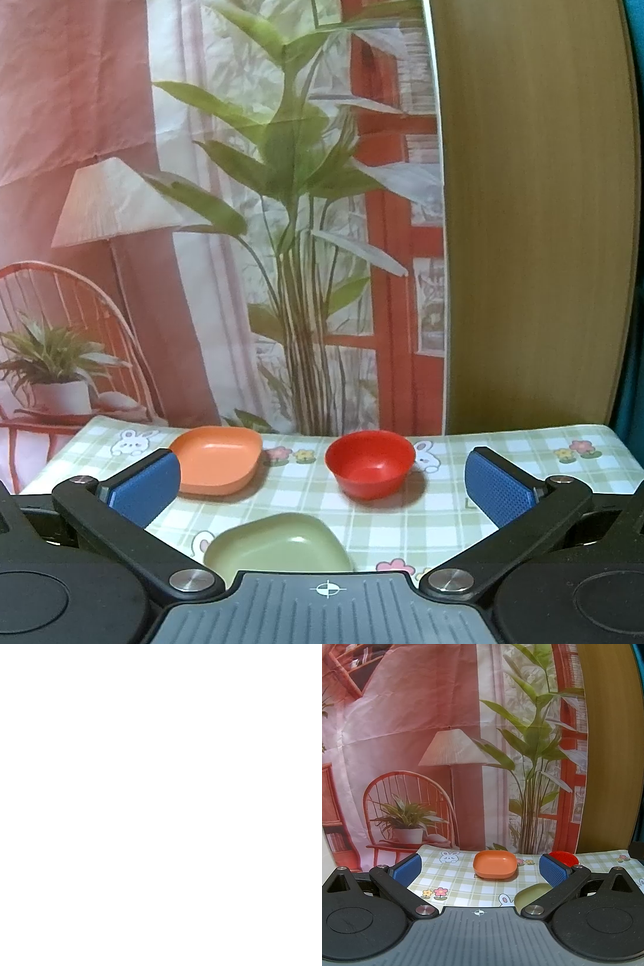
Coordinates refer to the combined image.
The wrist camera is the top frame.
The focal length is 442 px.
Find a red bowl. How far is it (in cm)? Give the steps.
Pixel: (371, 464)
Endpoints: (332, 473), (415, 455)
Size in the image = √((415 − 332)² + (473 − 455)²) = 85 px
True size ≈ 11.3 cm
Depth = focal length × true size ÷ size in the image = 442 × 11.3 ÷ 85 = 58.8 cm
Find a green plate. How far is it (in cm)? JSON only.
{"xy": [279, 546], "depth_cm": 47.5}
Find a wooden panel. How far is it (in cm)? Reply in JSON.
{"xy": [532, 202], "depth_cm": 56.9}
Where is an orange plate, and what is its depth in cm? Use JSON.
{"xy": [220, 461], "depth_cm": 64.4}
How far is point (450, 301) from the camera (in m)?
0.636
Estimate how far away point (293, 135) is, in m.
0.551
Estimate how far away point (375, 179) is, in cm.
57.0
